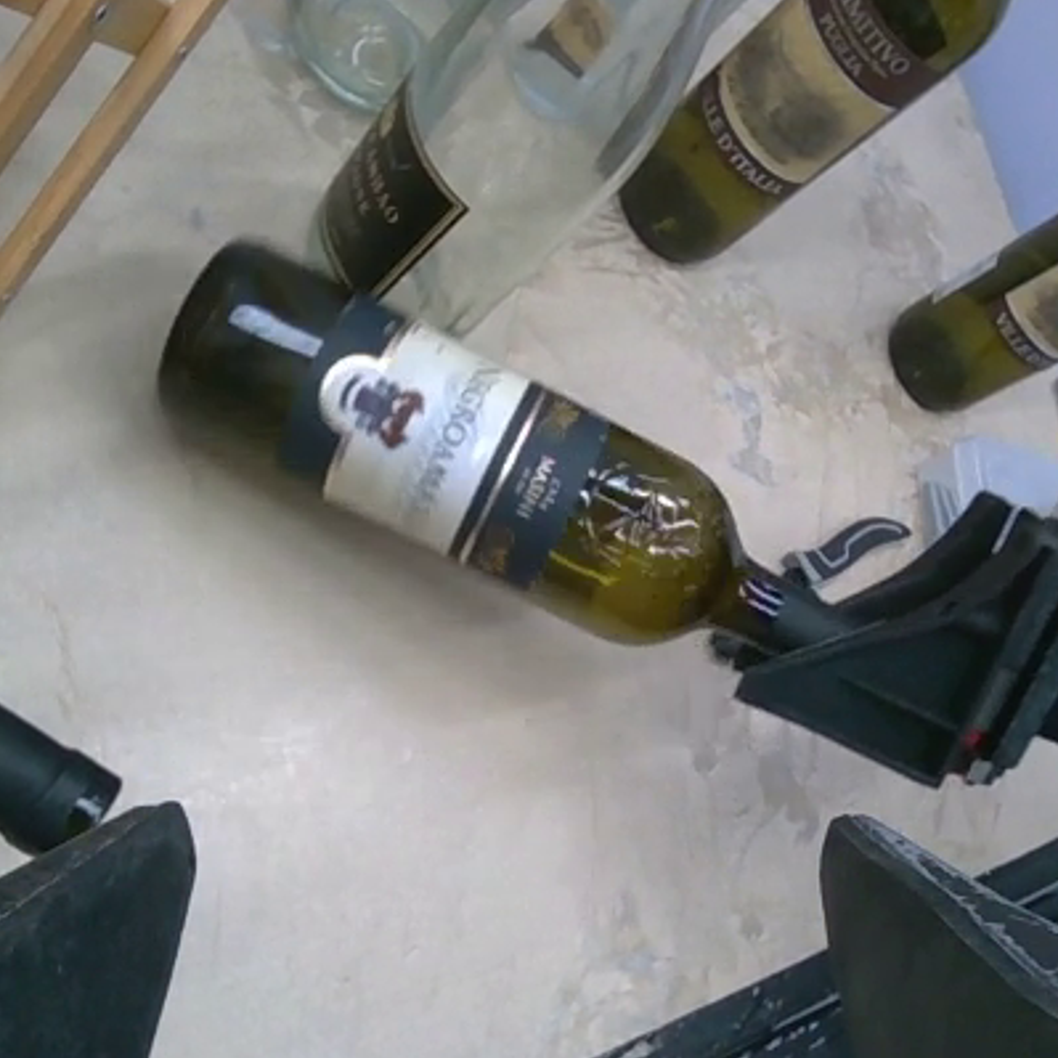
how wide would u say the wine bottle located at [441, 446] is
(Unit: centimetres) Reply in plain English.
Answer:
Probably around 6.8 centimetres.
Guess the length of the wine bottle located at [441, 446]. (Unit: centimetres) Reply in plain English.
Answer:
26.0 centimetres, roughly.
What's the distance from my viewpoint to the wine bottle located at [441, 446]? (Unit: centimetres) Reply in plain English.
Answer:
The camera is 39.2 centimetres from the wine bottle located at [441, 446].
